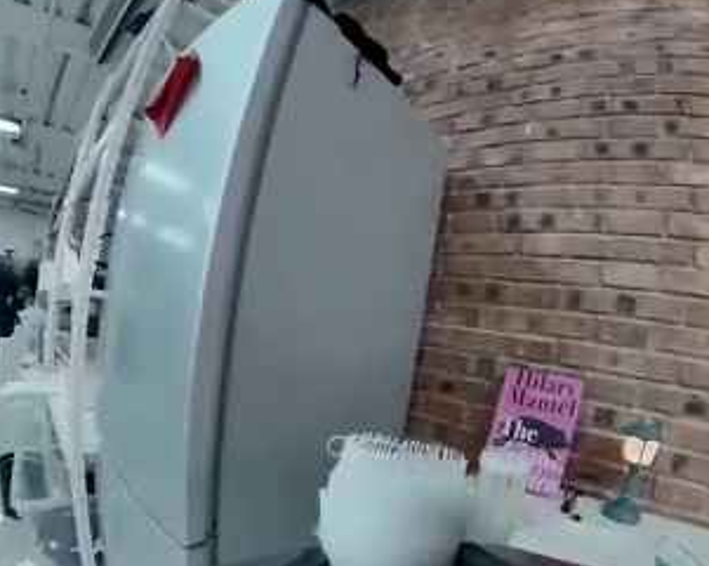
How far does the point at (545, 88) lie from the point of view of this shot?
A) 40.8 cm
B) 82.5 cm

B) 82.5 cm

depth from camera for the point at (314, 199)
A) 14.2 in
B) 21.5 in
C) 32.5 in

B) 21.5 in

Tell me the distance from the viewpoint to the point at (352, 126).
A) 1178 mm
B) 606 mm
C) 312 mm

B) 606 mm

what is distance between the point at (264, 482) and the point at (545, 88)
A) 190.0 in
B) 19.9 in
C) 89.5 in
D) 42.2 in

D) 42.2 in

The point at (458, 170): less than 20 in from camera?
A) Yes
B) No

B) No

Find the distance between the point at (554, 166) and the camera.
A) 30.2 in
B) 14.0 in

A) 30.2 in

